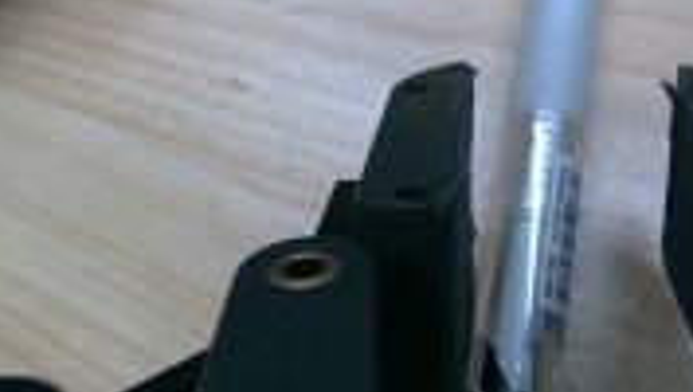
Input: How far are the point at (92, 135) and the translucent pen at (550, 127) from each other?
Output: approximately 6.8 centimetres
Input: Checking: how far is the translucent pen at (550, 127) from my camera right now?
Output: approximately 10.4 centimetres
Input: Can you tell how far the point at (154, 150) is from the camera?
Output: approximately 13.0 centimetres
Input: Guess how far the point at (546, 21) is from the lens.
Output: approximately 11.9 centimetres
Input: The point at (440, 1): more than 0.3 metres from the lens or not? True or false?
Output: false
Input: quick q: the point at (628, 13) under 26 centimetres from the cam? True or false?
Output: true
